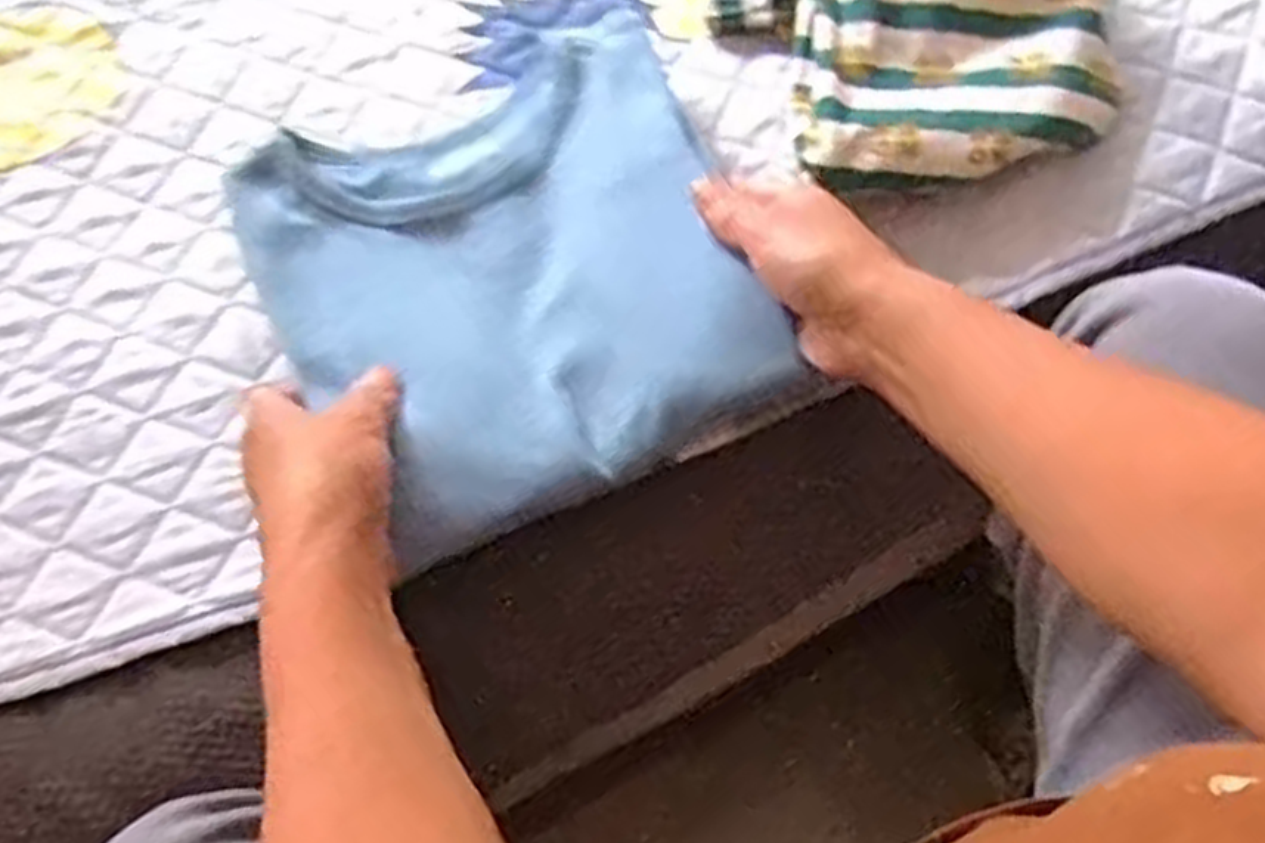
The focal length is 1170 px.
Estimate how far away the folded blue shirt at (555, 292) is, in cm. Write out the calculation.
Edges: (280, 353), (709, 157)
True size ≈ 23.4 cm
Size in pixels = √((709 − 280)² + (353 − 157)²) = 472 px
Depth = focal length × true size ÷ size in pixels = 1170 × 23.4 ÷ 472 = 58.0 cm
